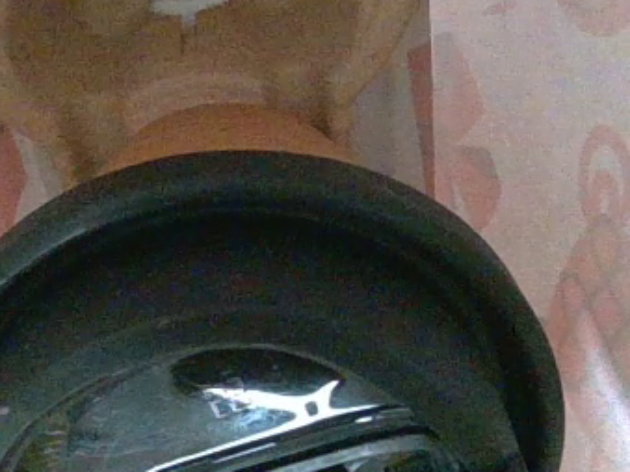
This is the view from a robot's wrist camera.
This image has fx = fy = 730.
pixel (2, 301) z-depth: 7.9 centimeters.
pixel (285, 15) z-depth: 19.7 centimeters.
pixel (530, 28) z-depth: 12.8 centimeters.
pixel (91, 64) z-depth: 18.3 centimeters.
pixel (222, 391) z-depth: 7.3 centimeters.
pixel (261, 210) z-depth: 8.0 centimeters.
